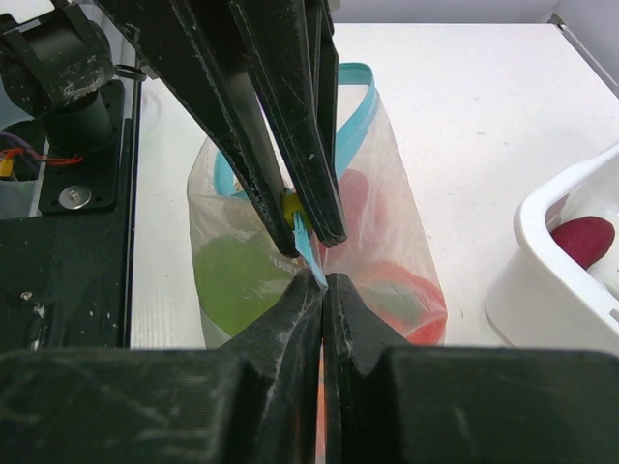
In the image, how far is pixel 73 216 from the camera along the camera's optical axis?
0.43m

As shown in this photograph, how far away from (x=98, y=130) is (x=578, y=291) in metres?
0.46

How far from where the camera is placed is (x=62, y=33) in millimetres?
354

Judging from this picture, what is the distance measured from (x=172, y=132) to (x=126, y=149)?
0.06m

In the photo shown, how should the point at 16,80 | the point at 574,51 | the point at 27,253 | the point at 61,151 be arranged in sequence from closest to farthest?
the point at 16,80
the point at 27,253
the point at 61,151
the point at 574,51

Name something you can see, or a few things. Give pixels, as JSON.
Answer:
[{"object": "green ball", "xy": [232, 275]}]

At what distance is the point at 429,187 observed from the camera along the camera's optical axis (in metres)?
0.49

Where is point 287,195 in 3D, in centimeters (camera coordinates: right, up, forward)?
(-0.7, 1.2, 13.4)

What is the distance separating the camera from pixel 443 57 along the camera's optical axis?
646 millimetres

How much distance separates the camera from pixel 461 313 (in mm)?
401

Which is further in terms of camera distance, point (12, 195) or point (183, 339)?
point (12, 195)

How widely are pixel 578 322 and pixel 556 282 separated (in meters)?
0.05

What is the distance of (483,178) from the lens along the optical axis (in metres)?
0.51

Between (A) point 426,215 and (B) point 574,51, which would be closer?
(A) point 426,215

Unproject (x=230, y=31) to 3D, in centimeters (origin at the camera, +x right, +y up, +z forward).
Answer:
(-2.1, 5.5, 11.4)

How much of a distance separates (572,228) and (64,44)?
1.648ft

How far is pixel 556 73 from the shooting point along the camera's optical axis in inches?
25.50

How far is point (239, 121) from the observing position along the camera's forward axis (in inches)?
4.53
